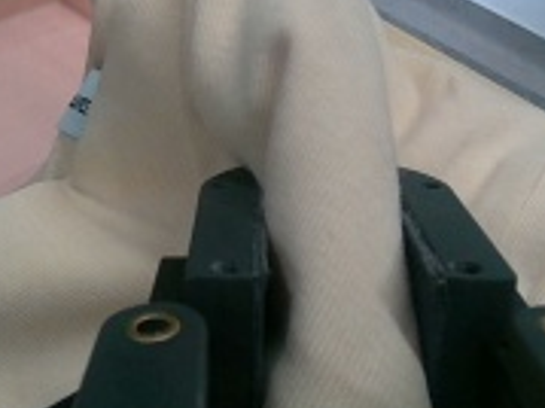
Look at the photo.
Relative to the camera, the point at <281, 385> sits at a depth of 0.08 meters.
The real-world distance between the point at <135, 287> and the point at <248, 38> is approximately 0.05 meters.
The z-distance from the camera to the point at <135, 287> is 0.12 meters.
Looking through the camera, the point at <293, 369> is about 0.08 meters away.
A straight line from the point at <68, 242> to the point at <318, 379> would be 0.07 meters long.
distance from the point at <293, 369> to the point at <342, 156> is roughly 0.03 meters
